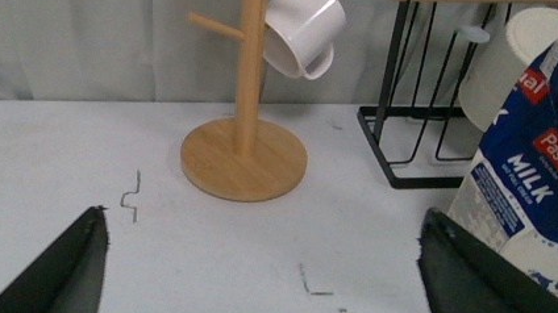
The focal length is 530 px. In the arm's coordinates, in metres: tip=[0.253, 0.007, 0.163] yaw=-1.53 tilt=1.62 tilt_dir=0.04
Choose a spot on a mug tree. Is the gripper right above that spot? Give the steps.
Mug tree: pixel (245, 95)
Going straight down, the gripper lands: below the picture
Error right in the picture: about 0.036 m
Error up in the picture: about 0.350 m
Picture right, in the arm's axes = (cos(yaw), sin(yaw)) = (cos(-1.53), sin(-1.53)) = (0.041, -0.999)
Picture up, in the arm's axes = (-sin(yaw), cos(yaw)) = (0.999, 0.041)
Move = error right * picture right + error up * picture up = 0.036 * (0.041, -0.999) + 0.350 * (0.999, 0.041) = (0.351, -0.022) m
Target = tip + move = (0.253, 0.007) + (0.351, -0.022) = (0.604, -0.015) m
Distance to move = sqrt(0.351^2 + (-0.022)^2) = 0.352 m
Lined up (within 0.02 m)? 0.352 >= 0.02, so no
